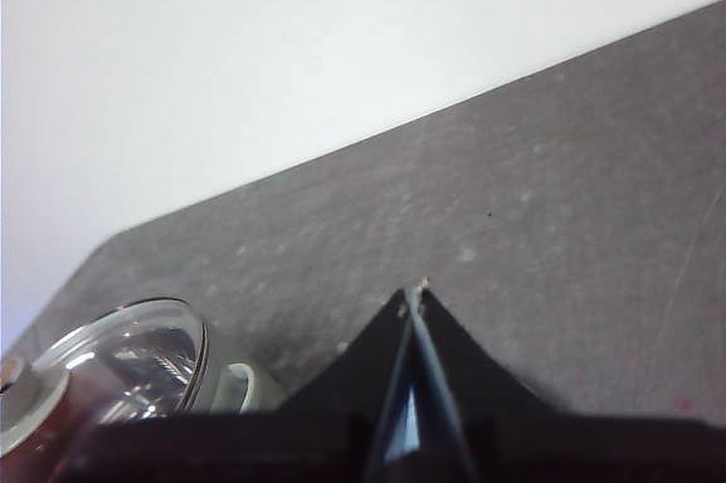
fingers-to-steamer at (127, 366) vertical offset, tool frame: Down 22.7 centimetres
the steamer at (127, 366) lateral position vs fingertips: Left 23.1 centimetres
fingertips to the steamer at (127, 366) along approach axis: 26.8 centimetres
